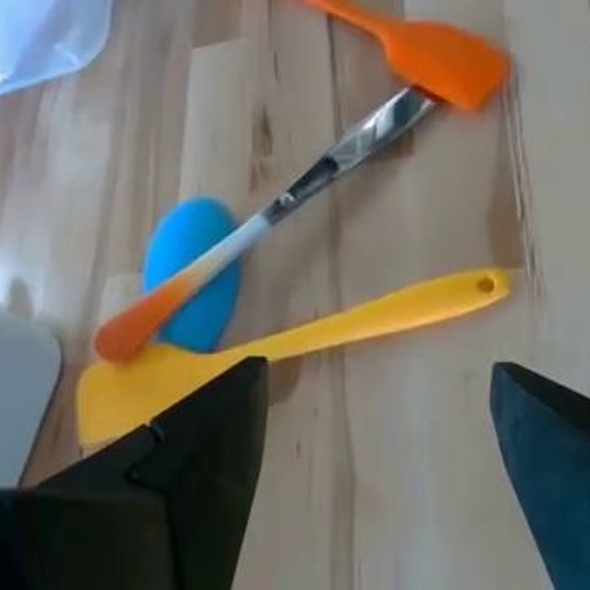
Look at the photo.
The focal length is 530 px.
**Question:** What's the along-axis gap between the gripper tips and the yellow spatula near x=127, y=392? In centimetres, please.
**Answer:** 12.0 cm.

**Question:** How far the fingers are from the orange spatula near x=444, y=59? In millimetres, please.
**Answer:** 206 mm.

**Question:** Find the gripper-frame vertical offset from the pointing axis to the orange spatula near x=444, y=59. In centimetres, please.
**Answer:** Up by 7.7 cm.

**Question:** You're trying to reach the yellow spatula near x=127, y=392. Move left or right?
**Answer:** Left.

